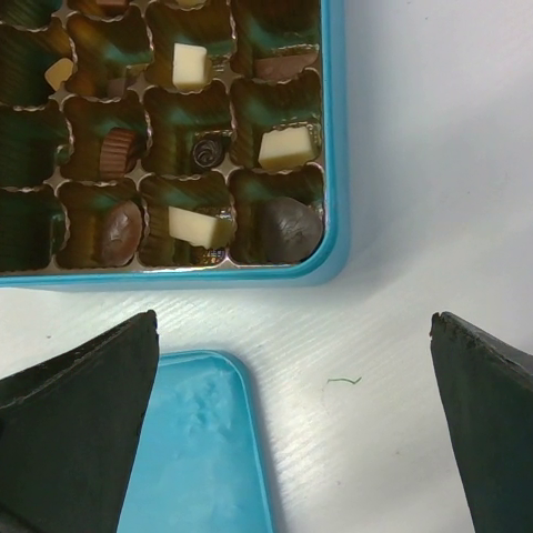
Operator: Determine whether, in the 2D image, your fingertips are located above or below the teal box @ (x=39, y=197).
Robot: The fingertips appear below the teal box @ (x=39, y=197) in the 2D image.
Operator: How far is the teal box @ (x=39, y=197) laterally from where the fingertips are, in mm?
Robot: Approximately 130 mm left.
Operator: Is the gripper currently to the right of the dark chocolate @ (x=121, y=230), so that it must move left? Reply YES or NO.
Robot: YES
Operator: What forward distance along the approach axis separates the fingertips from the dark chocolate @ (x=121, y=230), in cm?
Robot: About 8.6 cm, forward only.
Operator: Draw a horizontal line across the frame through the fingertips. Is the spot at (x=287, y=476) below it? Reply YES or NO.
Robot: YES.
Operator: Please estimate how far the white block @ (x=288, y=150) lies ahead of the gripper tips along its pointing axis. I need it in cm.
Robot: 10.6 cm forward.
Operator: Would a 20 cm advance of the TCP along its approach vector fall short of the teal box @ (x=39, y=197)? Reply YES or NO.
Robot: NO
